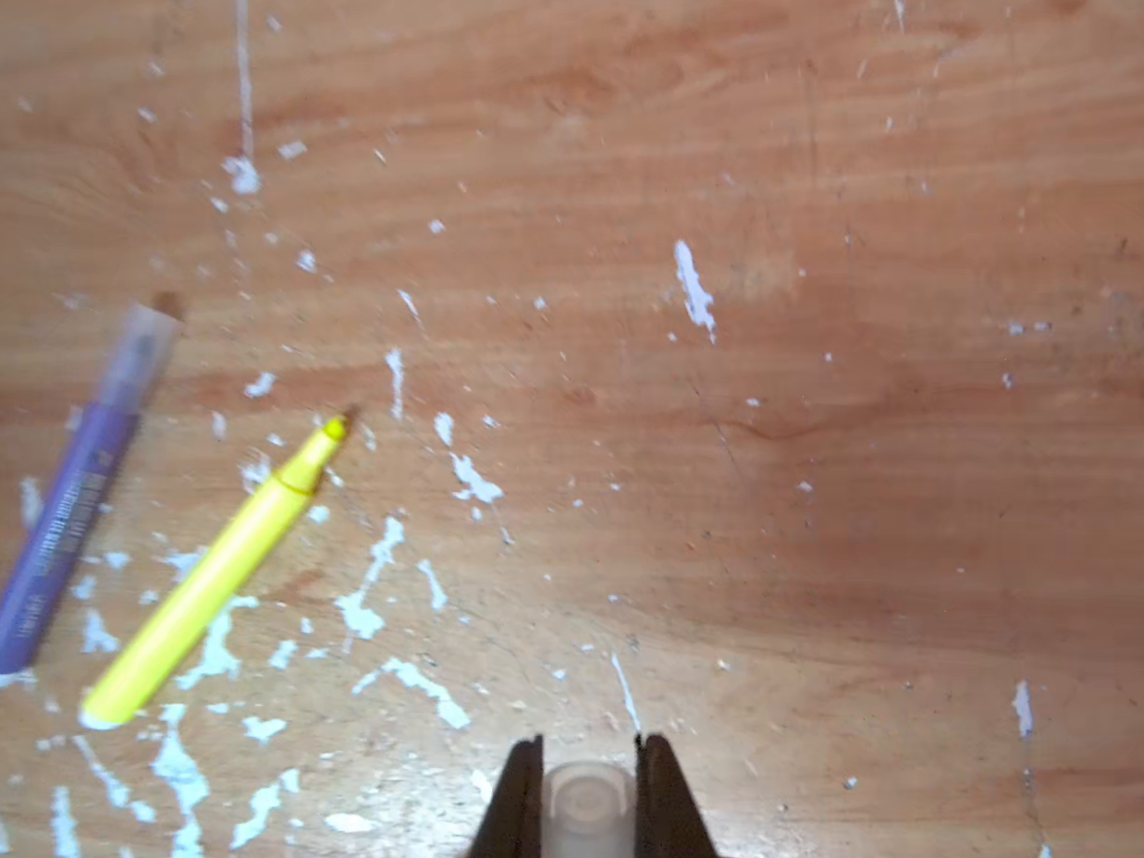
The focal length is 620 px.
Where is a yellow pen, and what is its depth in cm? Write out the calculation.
Location: (275, 504)
Edges: (91, 729), (345, 419)
Apparent size = √((345 - 91)² + (729 - 419)²) = 401 px
Actual size ≈ 12.4 cm
Distance from the camera = focal length × actual size / apparent size = 620 × 12.4 / 401 = 19.2 cm
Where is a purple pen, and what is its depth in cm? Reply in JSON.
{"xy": [108, 422], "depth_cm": 22.0}
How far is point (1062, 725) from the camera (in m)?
0.160
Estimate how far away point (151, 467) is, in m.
0.226
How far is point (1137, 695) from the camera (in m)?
0.157
